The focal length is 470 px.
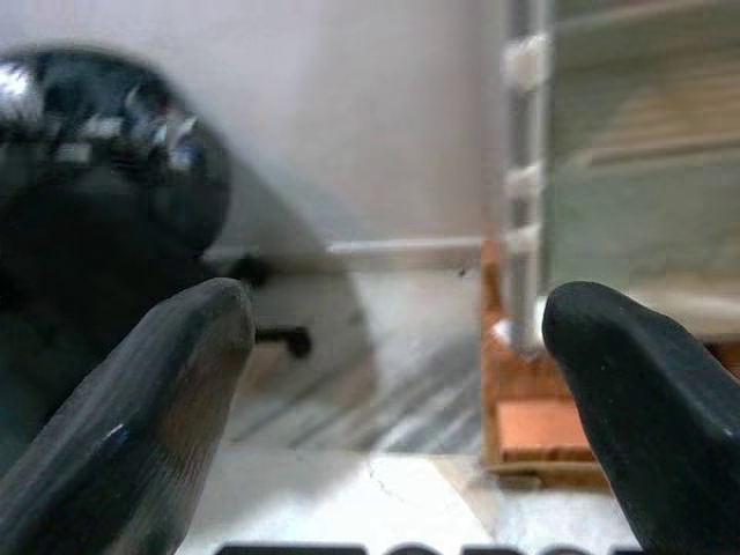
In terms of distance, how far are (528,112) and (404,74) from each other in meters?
0.471

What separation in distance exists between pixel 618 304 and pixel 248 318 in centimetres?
7.2

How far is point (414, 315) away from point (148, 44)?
73.5 centimetres

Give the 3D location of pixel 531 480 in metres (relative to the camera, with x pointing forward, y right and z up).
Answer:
(0.743, 0.251, -0.319)

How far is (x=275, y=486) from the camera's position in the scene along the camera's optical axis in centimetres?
81.8

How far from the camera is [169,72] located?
88.2 cm

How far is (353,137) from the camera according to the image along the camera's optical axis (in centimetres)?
92.4

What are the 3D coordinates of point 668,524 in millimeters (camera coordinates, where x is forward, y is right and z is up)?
(67, 42, -35)

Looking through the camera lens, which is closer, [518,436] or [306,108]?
[518,436]

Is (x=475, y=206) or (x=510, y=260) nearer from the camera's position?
(x=510, y=260)

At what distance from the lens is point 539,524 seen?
27.63 inches

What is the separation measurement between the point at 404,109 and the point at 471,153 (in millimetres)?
155

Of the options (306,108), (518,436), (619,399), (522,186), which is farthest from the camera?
(306,108)

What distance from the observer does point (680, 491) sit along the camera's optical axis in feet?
0.210

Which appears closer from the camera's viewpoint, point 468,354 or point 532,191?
point 532,191

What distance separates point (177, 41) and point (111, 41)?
12.5cm

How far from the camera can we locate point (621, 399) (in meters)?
0.075

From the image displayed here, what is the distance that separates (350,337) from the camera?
1016 mm

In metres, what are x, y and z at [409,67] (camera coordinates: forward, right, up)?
(0.835, 0.066, 0.377)

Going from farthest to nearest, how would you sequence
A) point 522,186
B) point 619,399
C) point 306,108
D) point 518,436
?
point 306,108 → point 518,436 → point 522,186 → point 619,399

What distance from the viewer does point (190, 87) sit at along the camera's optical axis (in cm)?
89.9

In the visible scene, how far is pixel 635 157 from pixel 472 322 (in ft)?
1.672

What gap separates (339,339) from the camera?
1.016 metres
